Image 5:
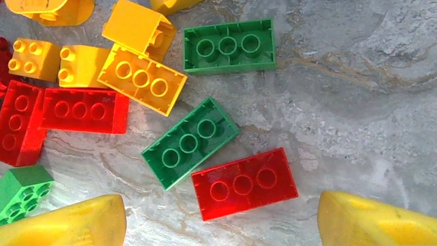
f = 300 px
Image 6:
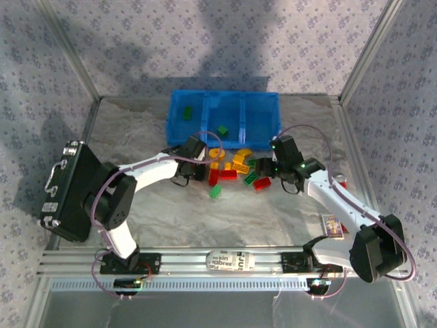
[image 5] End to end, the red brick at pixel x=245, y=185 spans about 63mm.
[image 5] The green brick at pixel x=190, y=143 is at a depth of 210mm.
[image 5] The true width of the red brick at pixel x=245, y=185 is 32mm.
